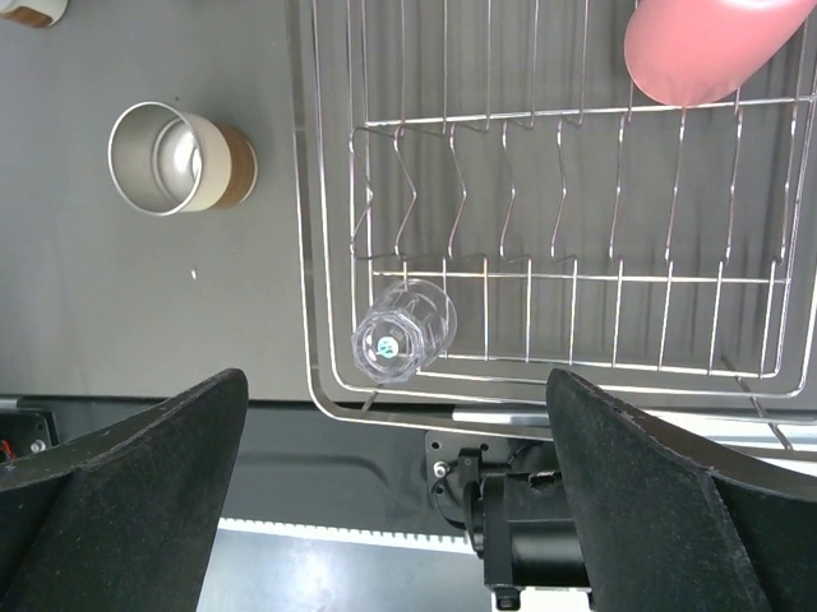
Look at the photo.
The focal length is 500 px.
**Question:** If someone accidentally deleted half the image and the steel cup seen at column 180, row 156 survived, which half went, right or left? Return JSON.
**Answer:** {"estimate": "right"}

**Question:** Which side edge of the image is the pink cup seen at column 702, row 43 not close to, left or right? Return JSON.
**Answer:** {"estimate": "left"}

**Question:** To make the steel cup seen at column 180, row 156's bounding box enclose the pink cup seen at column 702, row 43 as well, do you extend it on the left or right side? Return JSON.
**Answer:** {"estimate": "right"}

